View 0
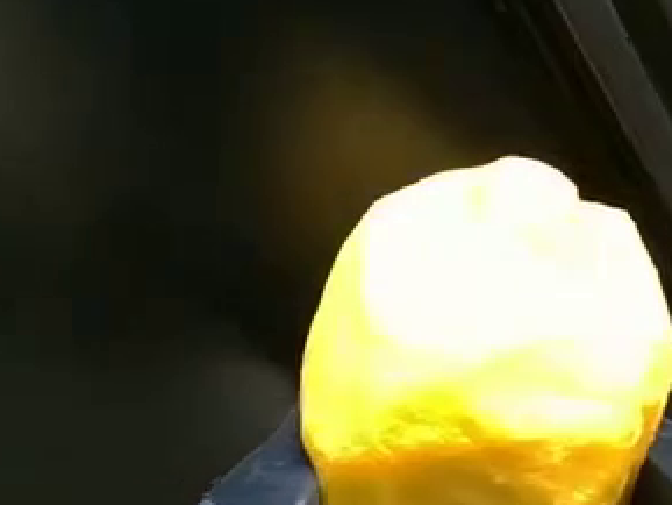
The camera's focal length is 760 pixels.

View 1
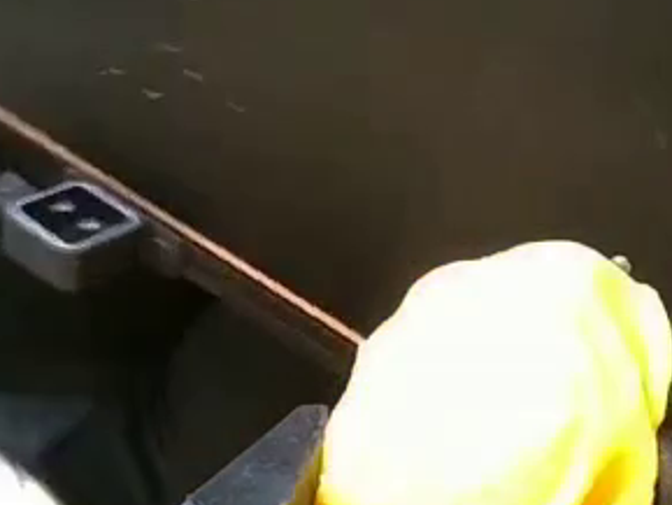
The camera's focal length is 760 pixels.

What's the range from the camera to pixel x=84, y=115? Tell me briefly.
Around 15.9 inches.
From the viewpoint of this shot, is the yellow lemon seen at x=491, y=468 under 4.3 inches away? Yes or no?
Yes.
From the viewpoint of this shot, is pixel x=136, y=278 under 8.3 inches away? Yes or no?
No.
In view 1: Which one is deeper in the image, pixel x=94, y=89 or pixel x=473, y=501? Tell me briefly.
Pixel x=94, y=89 is more distant.
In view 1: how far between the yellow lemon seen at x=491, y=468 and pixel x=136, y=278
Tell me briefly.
It's about 13.8 inches.
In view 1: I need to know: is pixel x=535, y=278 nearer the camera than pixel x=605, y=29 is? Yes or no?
Yes.
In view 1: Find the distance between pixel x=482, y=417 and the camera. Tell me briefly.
I'd estimate 3.3 inches.
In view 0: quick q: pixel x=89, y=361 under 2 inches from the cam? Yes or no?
No.
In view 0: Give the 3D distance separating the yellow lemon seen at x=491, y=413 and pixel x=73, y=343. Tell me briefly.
About 3.2 inches, straight-line.
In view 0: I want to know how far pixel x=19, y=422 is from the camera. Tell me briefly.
Looks like 5.2 inches.
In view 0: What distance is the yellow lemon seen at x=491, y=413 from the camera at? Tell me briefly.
Its depth is about 2.9 inches.
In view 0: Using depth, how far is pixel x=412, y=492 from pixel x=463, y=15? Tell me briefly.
Around 3.2 inches.
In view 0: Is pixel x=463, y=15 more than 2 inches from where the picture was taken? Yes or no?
Yes.
